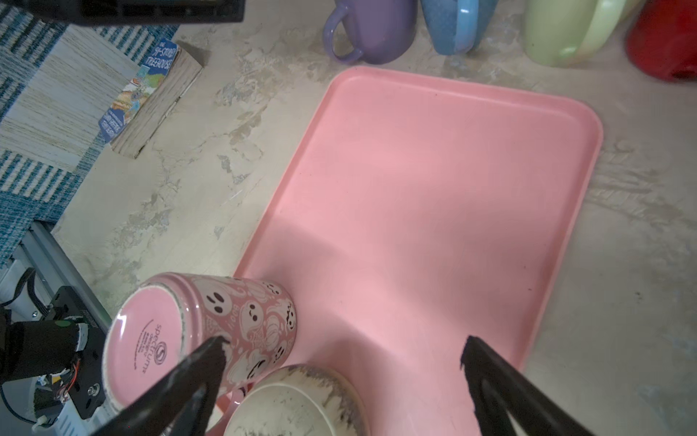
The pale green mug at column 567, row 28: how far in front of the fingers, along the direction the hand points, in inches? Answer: Around 7 inches.
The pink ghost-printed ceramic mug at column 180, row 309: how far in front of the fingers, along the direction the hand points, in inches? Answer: Around 2 inches.
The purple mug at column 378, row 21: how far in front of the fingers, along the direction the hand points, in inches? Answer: Around 10 inches.
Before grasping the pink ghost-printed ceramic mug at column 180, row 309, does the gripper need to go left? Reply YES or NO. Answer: YES.
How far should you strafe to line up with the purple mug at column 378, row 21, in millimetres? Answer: 39 millimetres right.
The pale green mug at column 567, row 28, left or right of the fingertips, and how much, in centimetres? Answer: 18 centimetres right.
